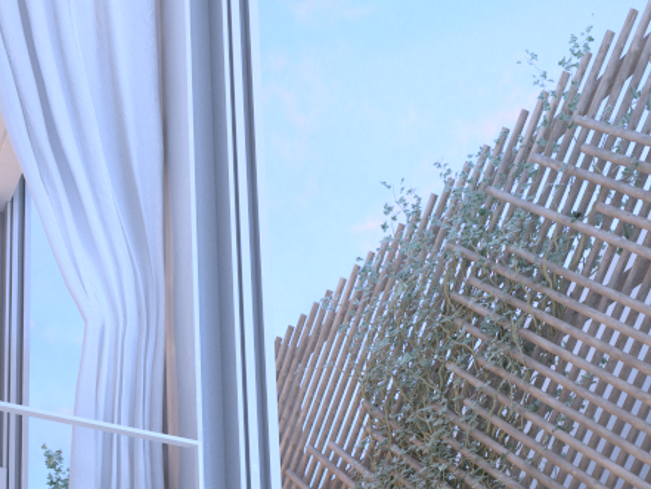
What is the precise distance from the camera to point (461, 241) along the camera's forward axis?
505 cm

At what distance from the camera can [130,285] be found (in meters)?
2.48

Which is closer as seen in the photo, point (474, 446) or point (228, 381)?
point (228, 381)

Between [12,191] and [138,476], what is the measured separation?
2540 millimetres

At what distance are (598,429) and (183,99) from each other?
1.89 m

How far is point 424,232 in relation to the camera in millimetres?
5282

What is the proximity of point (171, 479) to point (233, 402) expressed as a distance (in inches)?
7.2

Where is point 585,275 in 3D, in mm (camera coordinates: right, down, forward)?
(890, 92, 4366)

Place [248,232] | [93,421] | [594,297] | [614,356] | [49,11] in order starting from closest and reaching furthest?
[93,421]
[248,232]
[49,11]
[614,356]
[594,297]

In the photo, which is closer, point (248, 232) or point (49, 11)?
point (248, 232)

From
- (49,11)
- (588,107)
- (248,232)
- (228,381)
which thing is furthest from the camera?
(588,107)

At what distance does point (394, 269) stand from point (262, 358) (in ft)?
9.96

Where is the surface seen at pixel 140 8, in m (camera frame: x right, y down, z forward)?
(-0.36, -0.44, 2.87)

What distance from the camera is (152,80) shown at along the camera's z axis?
2.78 metres

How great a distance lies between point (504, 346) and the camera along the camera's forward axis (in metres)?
4.48

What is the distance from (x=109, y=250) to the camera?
2518 millimetres

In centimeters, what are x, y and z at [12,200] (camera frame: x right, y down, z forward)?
(-107, -11, 467)

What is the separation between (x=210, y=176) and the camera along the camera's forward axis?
2666 millimetres

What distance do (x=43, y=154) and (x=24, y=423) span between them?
1.84 m

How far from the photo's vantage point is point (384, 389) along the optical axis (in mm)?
5144

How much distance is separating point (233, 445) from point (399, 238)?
3.19m

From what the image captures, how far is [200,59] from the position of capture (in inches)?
111
